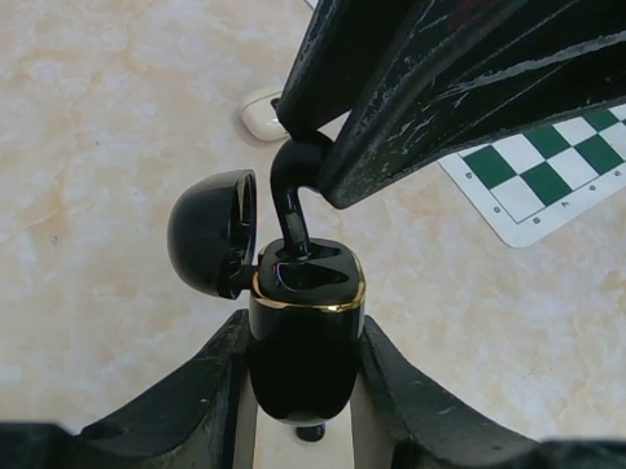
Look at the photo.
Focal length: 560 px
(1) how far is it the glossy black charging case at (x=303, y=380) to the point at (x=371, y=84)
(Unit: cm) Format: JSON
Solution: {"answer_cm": 5.7}
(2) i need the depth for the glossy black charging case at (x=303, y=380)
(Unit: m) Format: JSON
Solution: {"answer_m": 0.104}
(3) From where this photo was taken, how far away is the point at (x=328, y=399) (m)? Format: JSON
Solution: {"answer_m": 0.106}
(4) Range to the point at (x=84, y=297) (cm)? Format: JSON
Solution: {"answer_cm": 36.7}
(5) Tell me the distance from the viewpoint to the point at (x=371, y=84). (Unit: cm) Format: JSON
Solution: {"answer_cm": 10.6}
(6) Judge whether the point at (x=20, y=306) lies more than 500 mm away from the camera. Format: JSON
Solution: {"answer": false}
